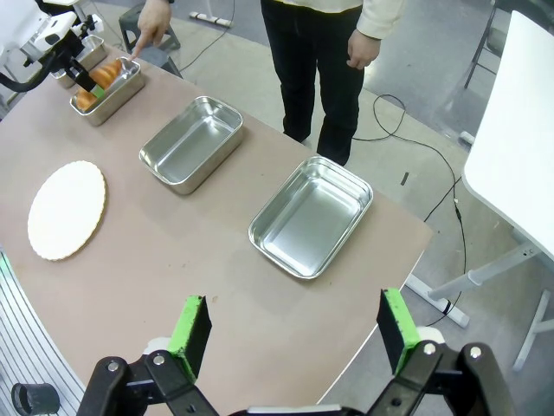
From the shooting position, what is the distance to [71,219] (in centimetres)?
53.9

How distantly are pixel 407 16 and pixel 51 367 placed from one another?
3198mm

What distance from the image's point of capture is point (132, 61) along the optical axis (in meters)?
0.660

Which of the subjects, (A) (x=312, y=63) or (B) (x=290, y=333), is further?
(A) (x=312, y=63)

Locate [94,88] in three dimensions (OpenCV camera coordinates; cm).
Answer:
(-39.3, -26.9, 55.5)

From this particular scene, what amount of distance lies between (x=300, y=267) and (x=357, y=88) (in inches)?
31.04

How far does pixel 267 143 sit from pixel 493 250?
1.381 metres

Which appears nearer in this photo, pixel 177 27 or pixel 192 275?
pixel 192 275

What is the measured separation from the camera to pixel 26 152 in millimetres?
645

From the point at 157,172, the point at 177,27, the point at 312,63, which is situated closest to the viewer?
the point at 157,172

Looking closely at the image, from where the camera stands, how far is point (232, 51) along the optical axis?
208.2 centimetres

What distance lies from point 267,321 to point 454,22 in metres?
3.121

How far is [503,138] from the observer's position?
57.5 cm

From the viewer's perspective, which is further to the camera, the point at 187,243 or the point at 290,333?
the point at 187,243

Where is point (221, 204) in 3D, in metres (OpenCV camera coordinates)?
(-0.098, -0.018, 0.539)

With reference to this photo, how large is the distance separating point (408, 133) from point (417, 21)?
1399mm

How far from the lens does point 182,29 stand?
227.0cm

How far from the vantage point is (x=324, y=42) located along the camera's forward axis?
2.638 ft

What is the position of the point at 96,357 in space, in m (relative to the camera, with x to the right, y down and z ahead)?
(-0.311, 0.245, 0.435)

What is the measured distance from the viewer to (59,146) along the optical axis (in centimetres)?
63.8

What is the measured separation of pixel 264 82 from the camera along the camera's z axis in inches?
75.29

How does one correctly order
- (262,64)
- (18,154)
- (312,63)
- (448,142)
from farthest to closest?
(262,64) > (448,142) > (312,63) > (18,154)

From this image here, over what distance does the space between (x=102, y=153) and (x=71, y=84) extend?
355 mm
